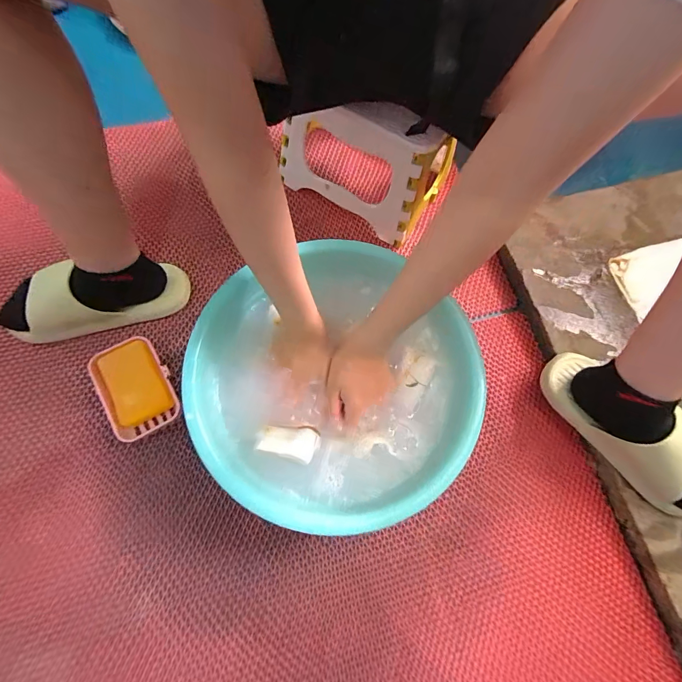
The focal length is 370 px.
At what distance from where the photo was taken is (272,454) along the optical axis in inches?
16.38

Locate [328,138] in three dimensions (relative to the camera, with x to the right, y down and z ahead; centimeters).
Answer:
(-1.8, -29.3, 53.7)

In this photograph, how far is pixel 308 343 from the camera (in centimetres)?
45.5

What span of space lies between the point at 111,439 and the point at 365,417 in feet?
1.11

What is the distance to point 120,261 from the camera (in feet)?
1.45

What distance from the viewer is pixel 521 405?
0.55 m

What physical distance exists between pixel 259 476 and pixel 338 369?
148 millimetres

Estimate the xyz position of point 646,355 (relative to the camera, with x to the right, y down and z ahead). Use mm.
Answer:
(323, 16, 392)

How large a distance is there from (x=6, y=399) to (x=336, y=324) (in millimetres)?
451

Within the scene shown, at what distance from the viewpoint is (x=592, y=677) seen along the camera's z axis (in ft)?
1.48

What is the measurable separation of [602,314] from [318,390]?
1.477ft

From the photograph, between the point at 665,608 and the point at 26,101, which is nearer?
the point at 26,101

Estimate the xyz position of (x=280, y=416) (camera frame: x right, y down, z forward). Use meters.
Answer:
(-0.071, 0.088, 0.435)

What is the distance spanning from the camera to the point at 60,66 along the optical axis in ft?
1.11

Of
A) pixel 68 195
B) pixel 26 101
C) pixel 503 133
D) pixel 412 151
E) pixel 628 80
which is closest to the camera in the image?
pixel 628 80

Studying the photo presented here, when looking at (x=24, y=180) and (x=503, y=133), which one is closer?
(x=503, y=133)

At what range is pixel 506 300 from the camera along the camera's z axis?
0.61 meters

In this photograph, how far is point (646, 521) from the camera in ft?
1.56

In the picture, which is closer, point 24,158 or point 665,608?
point 24,158

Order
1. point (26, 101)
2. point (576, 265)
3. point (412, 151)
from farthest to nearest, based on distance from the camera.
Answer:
1. point (576, 265)
2. point (412, 151)
3. point (26, 101)

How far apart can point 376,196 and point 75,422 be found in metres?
0.52

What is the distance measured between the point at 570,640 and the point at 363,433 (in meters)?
0.38

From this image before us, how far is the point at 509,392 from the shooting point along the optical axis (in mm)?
557
